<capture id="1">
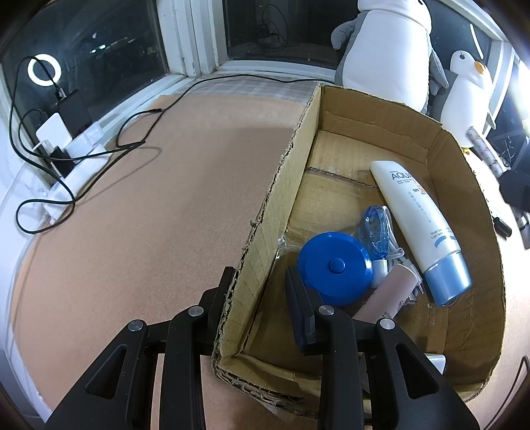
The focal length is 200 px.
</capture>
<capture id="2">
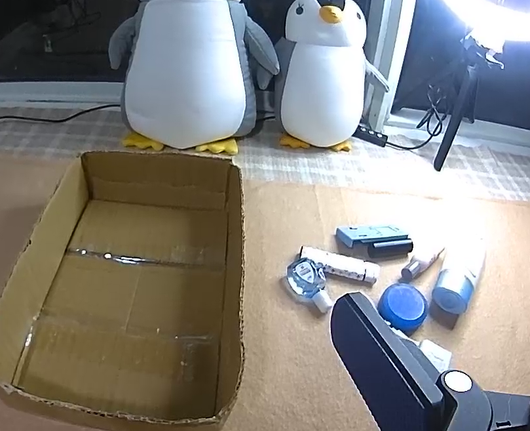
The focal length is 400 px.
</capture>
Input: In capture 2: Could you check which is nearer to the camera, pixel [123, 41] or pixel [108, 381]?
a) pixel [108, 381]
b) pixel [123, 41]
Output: a) pixel [108, 381]
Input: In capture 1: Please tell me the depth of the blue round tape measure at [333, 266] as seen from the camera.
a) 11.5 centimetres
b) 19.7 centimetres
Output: a) 11.5 centimetres
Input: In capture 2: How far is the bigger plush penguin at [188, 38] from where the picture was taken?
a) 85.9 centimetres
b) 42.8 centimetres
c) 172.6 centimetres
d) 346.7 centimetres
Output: b) 42.8 centimetres
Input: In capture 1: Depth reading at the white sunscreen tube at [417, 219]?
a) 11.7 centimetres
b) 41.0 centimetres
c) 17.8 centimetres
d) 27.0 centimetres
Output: a) 11.7 centimetres
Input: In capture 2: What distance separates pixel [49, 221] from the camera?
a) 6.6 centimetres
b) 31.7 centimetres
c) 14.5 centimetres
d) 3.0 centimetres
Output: b) 31.7 centimetres
